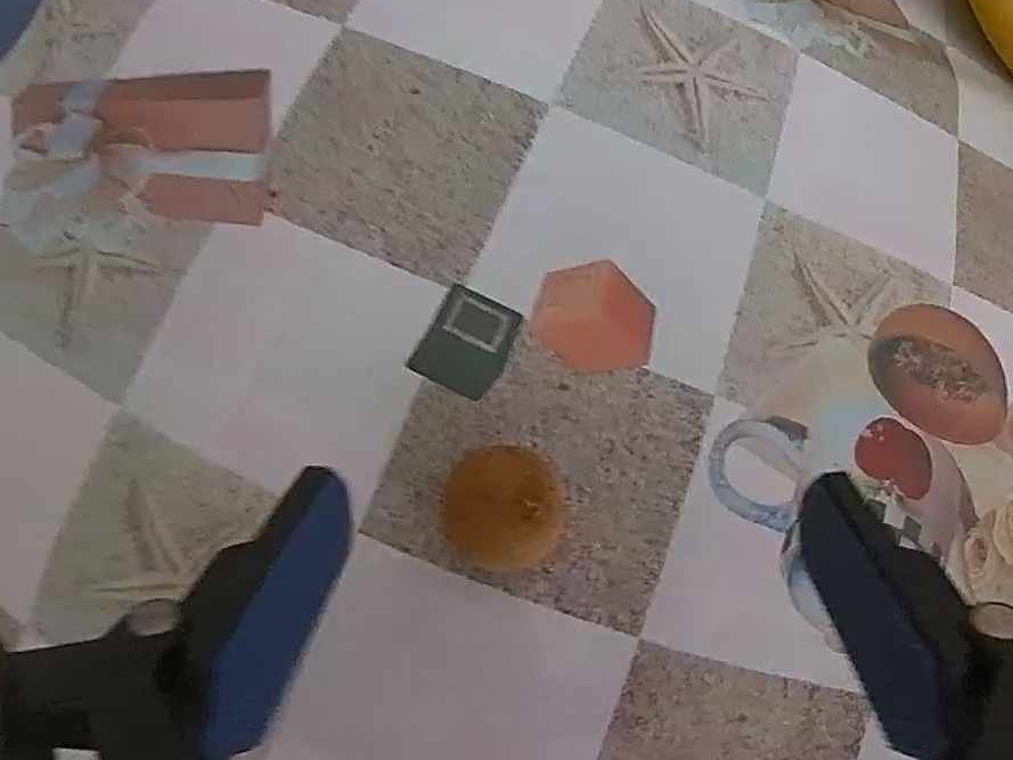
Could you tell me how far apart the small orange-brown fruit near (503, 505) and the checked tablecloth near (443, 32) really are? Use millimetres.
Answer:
137 millimetres
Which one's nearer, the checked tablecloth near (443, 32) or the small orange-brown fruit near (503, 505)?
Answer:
The small orange-brown fruit
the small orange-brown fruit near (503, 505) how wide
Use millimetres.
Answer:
25 millimetres
